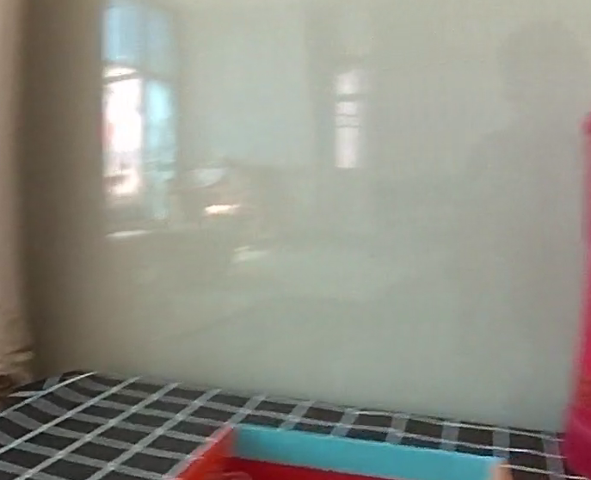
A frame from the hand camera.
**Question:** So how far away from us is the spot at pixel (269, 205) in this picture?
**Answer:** 624 mm

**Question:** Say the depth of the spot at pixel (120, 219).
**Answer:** 667 mm

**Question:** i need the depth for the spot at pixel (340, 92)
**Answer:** 604 mm

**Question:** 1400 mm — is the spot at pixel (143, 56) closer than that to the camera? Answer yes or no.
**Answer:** Yes

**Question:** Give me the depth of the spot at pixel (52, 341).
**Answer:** 691 mm

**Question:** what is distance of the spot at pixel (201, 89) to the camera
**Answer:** 640 mm

